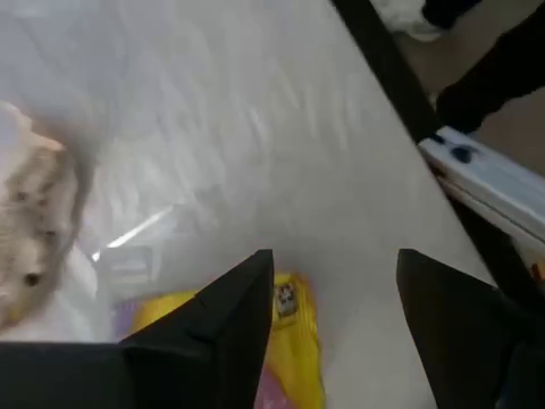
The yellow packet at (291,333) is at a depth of 14 cm.
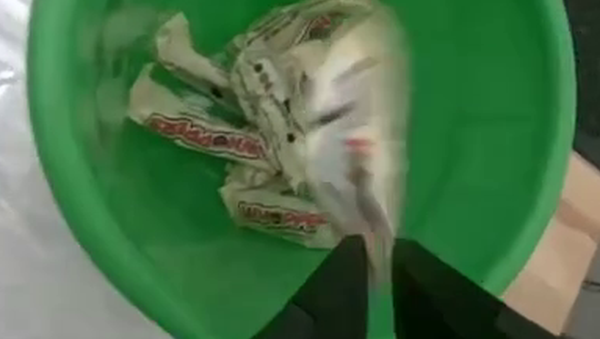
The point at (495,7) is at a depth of 19 cm.
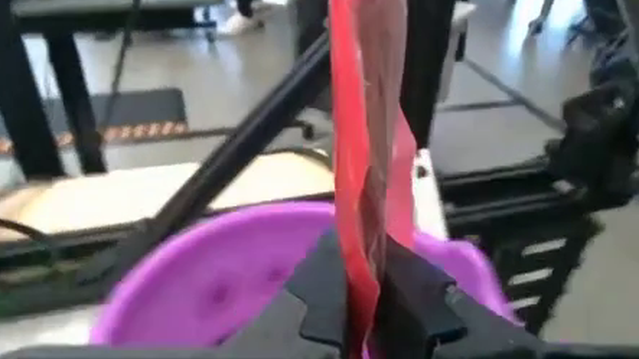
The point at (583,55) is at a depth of 315 cm.
